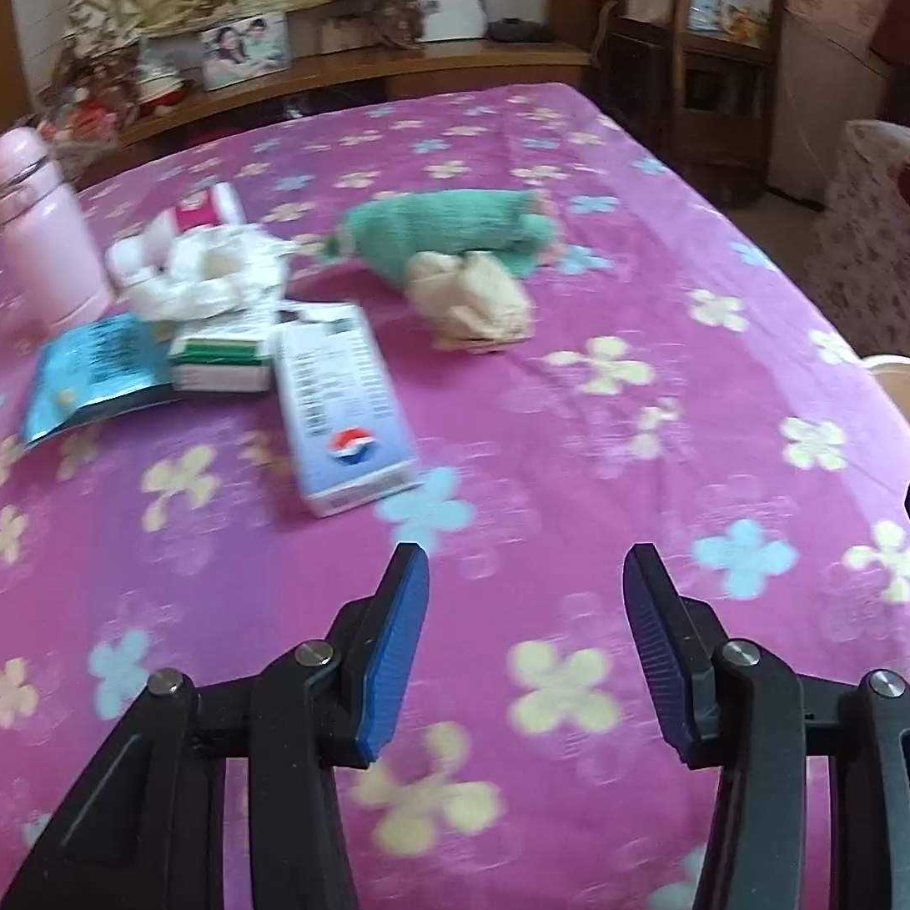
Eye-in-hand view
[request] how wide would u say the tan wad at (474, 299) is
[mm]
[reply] 61 millimeters
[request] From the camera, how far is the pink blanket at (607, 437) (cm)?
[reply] 22.6 centimeters
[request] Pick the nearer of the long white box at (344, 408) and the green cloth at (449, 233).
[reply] the long white box
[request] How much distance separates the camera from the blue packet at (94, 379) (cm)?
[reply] 19.2 centimeters
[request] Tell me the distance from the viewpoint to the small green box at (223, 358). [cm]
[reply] 20.8 centimeters
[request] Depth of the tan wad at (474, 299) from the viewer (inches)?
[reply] 9.1 inches
